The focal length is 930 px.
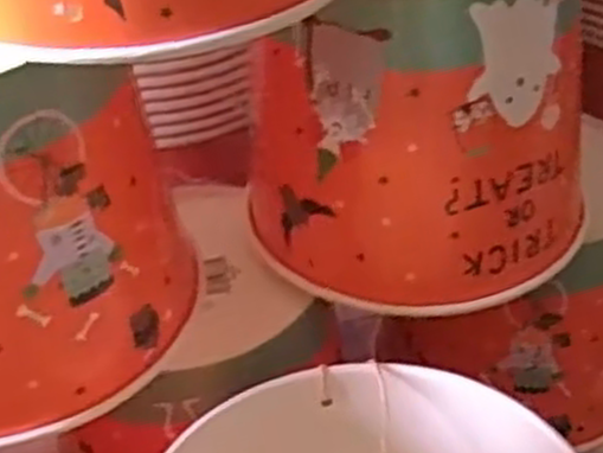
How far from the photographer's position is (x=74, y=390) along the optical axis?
0.353 m

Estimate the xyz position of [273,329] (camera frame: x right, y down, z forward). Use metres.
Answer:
(-0.012, 0.045, 0.407)

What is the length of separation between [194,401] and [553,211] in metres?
0.171

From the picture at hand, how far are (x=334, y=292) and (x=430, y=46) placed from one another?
119mm

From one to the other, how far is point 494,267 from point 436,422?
0.226ft

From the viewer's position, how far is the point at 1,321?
0.326 m

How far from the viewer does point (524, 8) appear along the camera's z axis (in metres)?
0.334

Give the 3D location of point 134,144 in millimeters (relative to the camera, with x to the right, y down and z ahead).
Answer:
(-60, -30, 345)

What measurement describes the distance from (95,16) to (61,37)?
0.014 m

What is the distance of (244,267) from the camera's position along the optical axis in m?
0.445

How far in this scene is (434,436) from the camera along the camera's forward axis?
38.6 centimetres

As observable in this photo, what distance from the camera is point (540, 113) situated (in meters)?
0.362

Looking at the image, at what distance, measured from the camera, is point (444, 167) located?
0.356 metres

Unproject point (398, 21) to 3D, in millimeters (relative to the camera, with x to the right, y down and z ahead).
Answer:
(35, -72, 330)

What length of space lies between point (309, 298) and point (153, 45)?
154mm

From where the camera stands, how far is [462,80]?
1.119 ft

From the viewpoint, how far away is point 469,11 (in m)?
0.327

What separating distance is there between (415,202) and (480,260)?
0.041 m
